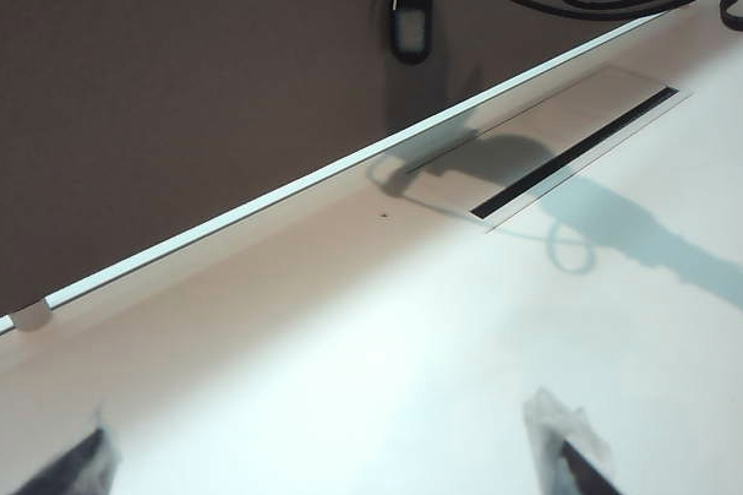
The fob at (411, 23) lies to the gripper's right.
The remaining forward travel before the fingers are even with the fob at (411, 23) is 17 inches.
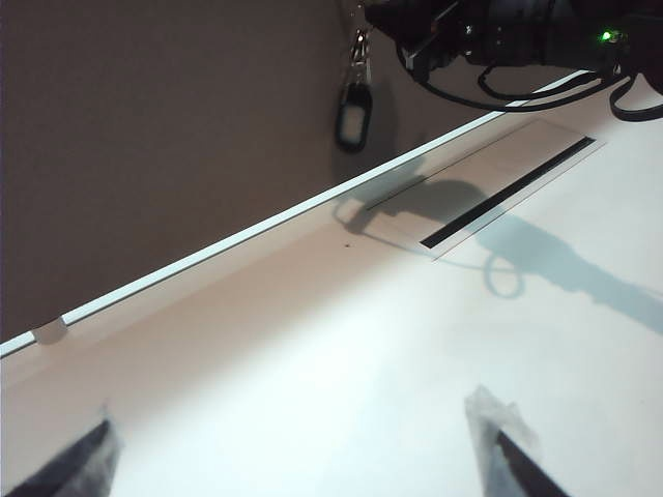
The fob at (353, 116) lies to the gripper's right.
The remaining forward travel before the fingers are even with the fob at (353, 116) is 17 inches.
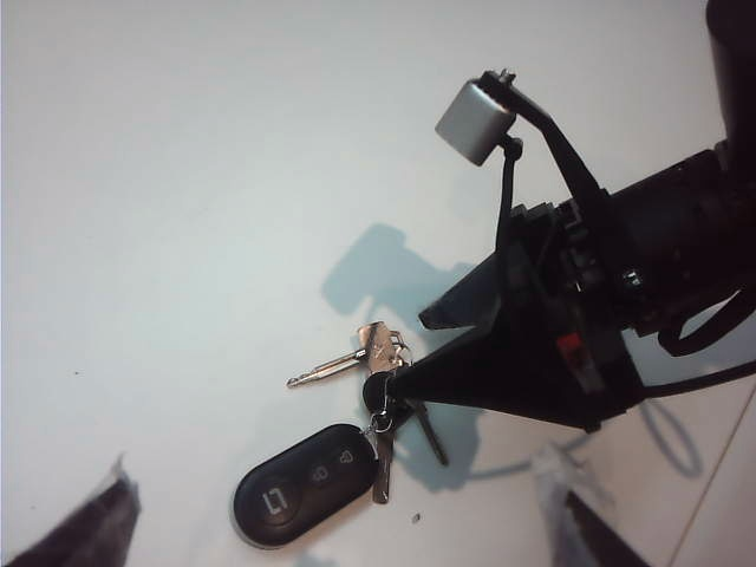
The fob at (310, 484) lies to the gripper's left.
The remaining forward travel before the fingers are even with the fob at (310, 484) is 4 inches.
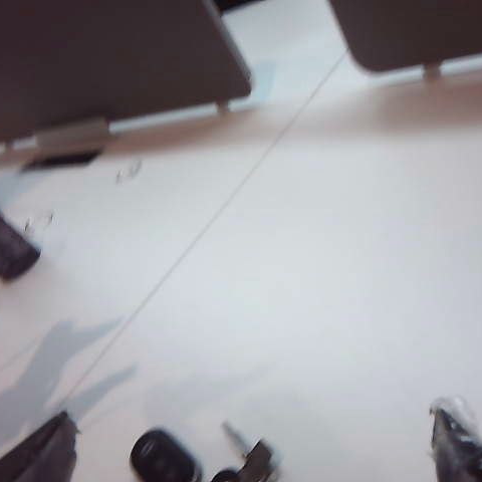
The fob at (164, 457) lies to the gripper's left.
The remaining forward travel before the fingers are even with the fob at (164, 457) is 5 inches.
